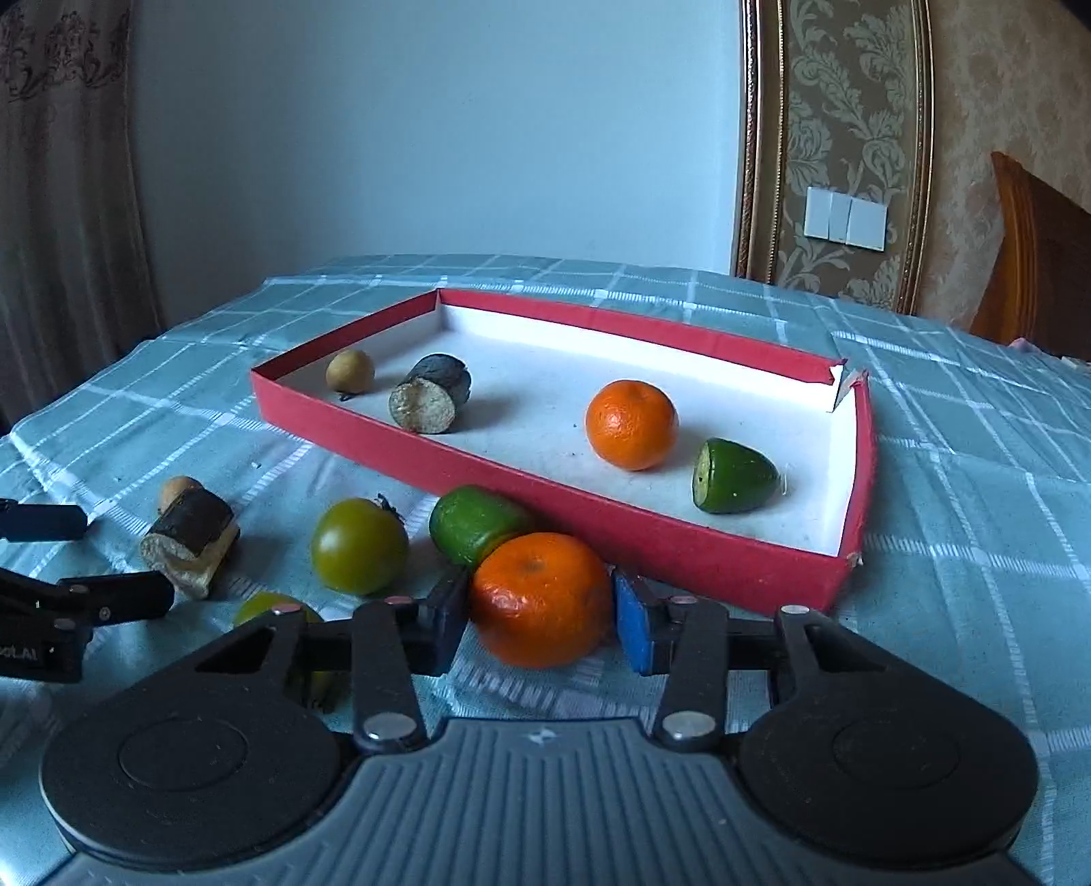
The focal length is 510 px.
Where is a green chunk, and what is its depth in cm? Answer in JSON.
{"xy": [474, 523], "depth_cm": 17.0}
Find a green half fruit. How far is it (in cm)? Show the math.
Pixel: (733, 476)
Edges: (738, 443), (738, 514)
Size in pixels = 514 − 443 = 71 px
Physical size ≈ 3.0 cm
Distance = focal length × physical size / size in pixels = 510 × 3.0 / 71 = 21.5 cm
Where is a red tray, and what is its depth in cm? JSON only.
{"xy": [689, 548], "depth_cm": 16.4}
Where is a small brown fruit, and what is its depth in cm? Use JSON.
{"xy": [349, 369], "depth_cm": 29.4}
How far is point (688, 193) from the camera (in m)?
0.795
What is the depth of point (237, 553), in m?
0.192
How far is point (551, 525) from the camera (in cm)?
18.9
